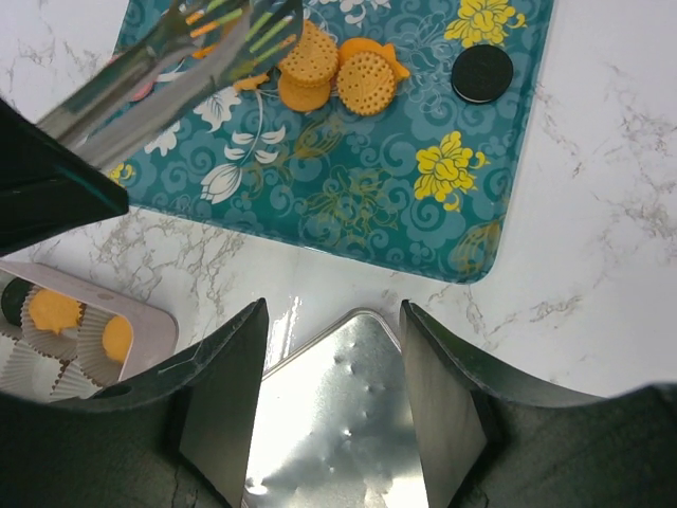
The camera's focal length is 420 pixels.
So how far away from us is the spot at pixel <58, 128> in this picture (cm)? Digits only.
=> 18.6
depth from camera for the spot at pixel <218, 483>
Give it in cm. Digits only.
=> 9.0
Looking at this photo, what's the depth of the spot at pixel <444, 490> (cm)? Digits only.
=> 8.9
